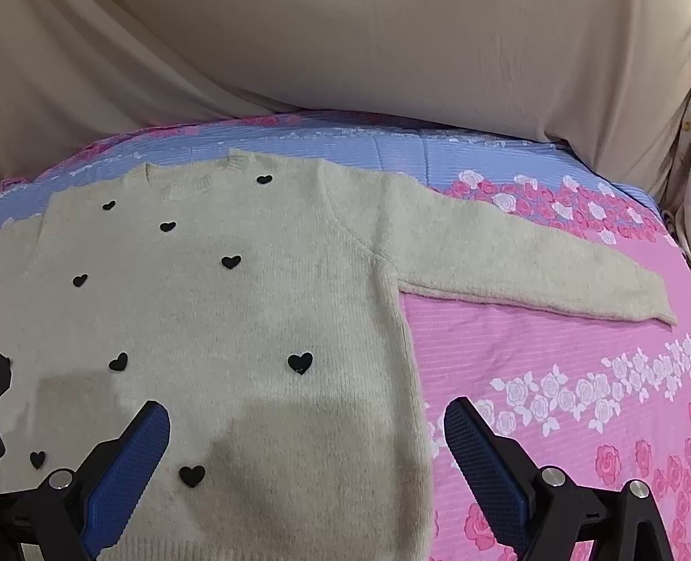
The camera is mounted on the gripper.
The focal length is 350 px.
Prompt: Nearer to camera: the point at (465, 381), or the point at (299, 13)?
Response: The point at (465, 381).

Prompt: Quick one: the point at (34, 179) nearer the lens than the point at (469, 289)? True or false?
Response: False.

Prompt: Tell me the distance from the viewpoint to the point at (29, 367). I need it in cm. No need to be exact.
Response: 23 cm.

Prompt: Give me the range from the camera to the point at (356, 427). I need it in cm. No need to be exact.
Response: 23 cm.

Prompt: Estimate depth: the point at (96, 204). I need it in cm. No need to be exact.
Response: 40 cm.

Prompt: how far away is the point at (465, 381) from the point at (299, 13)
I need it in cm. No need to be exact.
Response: 47 cm.

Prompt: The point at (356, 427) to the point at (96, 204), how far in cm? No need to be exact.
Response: 45 cm.

